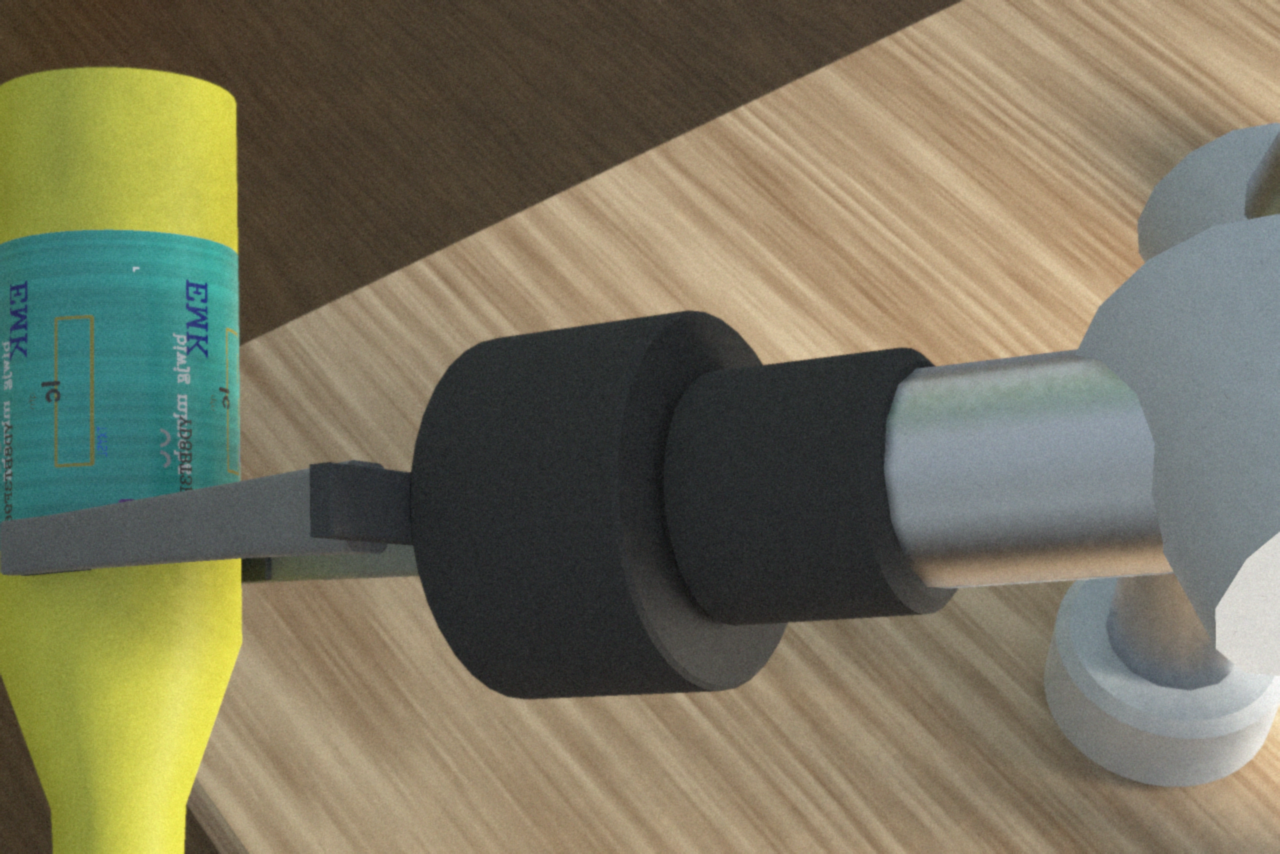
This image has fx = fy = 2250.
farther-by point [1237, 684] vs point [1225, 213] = 119 millimetres
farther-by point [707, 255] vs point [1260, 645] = 490 millimetres
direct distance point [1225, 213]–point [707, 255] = 325 millimetres
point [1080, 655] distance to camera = 713 millimetres
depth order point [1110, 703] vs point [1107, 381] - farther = point [1110, 703]
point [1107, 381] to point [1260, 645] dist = 54 millimetres
